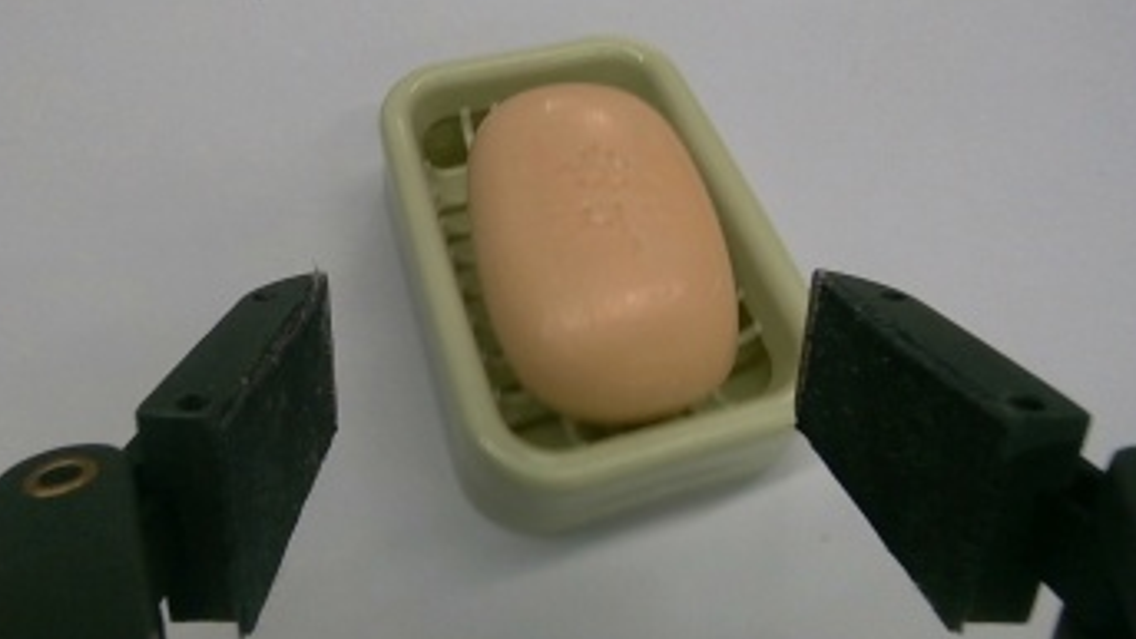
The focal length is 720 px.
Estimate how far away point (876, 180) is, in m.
0.22
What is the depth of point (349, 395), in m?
0.18
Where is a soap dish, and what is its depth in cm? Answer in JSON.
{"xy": [554, 471], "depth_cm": 14.2}
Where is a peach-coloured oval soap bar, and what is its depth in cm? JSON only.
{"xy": [594, 223], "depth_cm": 15.9}
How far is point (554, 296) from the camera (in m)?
0.15
